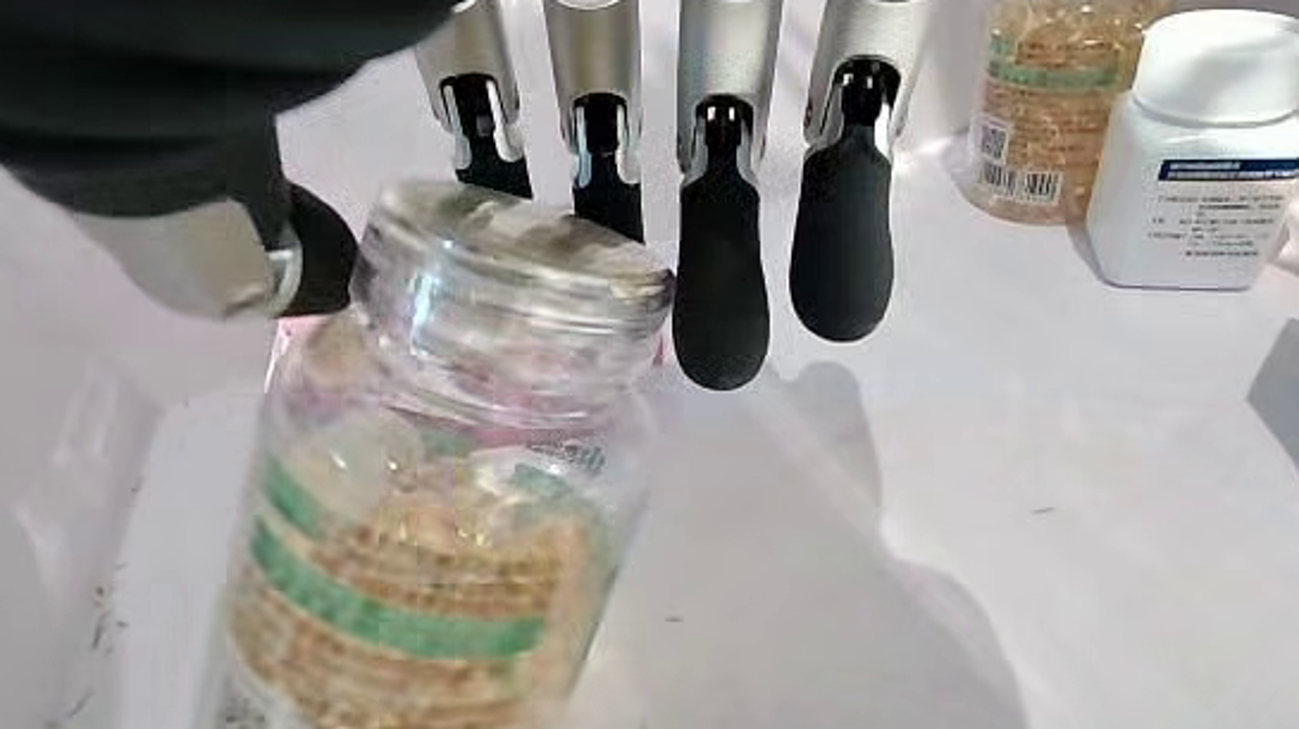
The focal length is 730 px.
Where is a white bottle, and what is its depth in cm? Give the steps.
Pixel: (1200, 151)
Opposite edges: (1172, 289), (1239, 11)
Size in pixels = √((1239 - 1172)² + (289 - 11)²) = 286 px
True size ≈ 7.4 cm
Depth = focal length × true size / size in pixels = 730 × 7.4 / 286 = 18.9 cm
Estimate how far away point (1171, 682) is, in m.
0.134
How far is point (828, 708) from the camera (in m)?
0.142
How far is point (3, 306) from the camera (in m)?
0.196
